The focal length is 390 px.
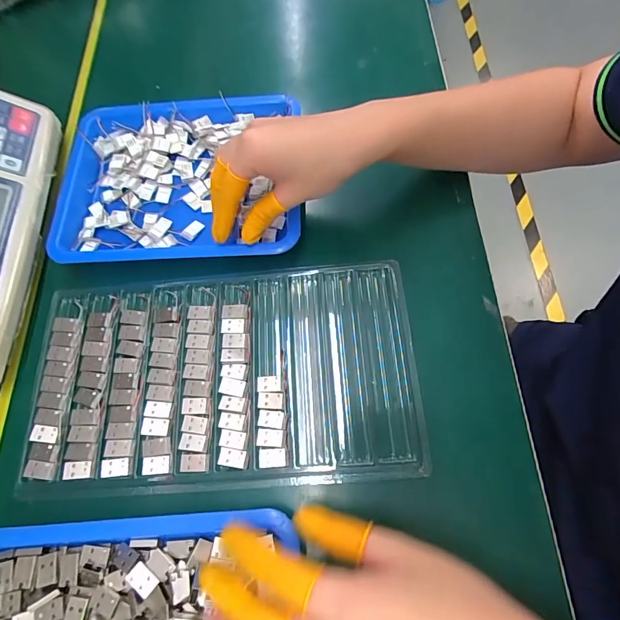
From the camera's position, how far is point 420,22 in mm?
429

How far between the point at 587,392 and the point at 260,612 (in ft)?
0.91

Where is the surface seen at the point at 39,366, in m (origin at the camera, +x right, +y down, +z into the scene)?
(-0.214, 0.045, 0.312)

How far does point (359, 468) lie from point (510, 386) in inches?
5.36

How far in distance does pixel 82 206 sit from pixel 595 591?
1.845 feet

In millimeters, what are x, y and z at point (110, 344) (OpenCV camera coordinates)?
(-161, 27, 316)

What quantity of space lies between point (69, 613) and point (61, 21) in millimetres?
683

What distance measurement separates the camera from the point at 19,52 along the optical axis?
21.17 inches

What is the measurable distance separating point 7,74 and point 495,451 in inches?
29.46

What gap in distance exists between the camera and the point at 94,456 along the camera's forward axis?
0.29 metres

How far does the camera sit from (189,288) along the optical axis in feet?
1.09

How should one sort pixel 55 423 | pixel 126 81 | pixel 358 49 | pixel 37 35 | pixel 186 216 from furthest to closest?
pixel 126 81, pixel 37 35, pixel 358 49, pixel 186 216, pixel 55 423

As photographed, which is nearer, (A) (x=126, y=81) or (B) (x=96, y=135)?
(B) (x=96, y=135)

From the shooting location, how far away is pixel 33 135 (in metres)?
0.37

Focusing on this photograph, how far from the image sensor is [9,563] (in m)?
0.25

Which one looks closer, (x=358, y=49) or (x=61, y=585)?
(x=61, y=585)

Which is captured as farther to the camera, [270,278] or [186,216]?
[186,216]

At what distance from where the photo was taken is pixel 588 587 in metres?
0.34

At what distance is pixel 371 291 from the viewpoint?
31.8 centimetres

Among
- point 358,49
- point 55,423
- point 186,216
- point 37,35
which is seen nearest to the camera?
point 55,423

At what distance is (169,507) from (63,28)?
0.65 metres

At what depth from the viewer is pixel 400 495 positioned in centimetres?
29.7

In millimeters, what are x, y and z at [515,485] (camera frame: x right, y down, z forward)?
(147, 126, 282)
